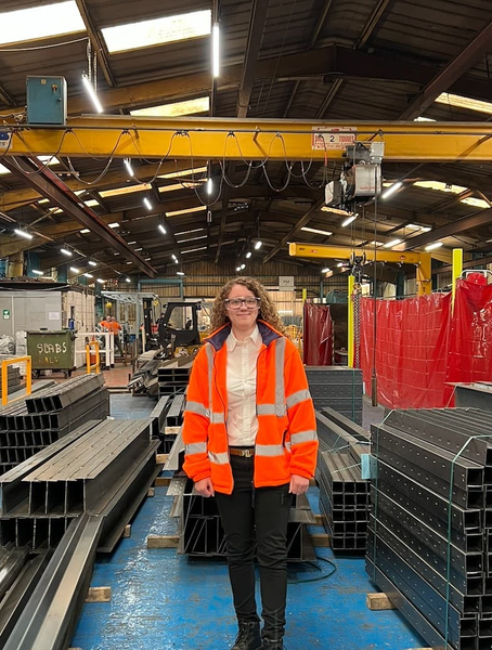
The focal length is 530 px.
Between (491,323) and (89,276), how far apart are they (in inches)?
965

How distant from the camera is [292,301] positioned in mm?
26788

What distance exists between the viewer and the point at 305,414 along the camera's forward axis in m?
2.99

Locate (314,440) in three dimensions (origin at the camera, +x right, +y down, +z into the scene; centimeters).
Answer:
(39, 65, 297)

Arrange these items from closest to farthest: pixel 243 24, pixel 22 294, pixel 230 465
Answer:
1. pixel 230 465
2. pixel 243 24
3. pixel 22 294

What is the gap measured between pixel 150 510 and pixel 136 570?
1559mm

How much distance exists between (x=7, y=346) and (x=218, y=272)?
20851 mm

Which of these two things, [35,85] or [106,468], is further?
[35,85]

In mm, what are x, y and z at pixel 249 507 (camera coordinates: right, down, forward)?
(21, 1055, 3021)

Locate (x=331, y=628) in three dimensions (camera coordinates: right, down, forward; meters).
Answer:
(0.57, 2.03, 3.49)

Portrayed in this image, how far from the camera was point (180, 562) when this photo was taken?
447 centimetres

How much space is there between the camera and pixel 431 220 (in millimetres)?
19222

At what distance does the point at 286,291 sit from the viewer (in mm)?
27394

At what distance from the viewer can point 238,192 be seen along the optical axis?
17757 millimetres

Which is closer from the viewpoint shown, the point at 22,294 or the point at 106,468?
the point at 106,468

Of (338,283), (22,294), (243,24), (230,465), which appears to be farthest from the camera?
(338,283)

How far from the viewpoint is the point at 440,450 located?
323 cm

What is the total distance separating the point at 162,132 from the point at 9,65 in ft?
8.80

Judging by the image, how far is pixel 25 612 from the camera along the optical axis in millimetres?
3086

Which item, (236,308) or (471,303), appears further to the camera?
(471,303)

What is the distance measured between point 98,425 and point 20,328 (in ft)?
37.4

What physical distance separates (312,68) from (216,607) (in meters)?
8.37

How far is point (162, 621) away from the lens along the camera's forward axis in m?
3.57
